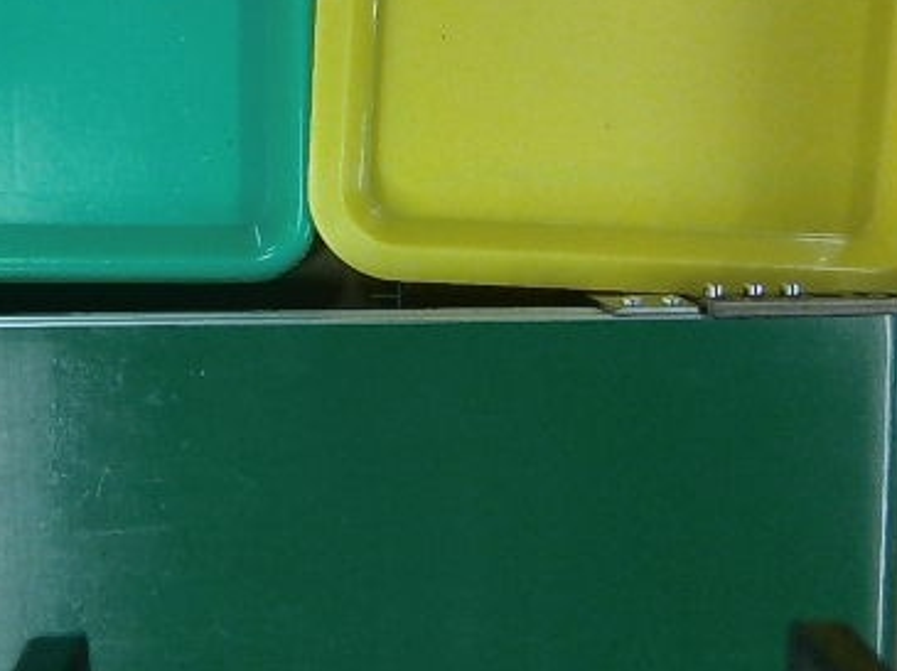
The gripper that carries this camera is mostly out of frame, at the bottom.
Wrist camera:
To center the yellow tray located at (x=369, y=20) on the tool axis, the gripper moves 0.4 centimeters to the left and 11.3 centimeters up.
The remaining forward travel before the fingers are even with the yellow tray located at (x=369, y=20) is 31.8 centimeters.
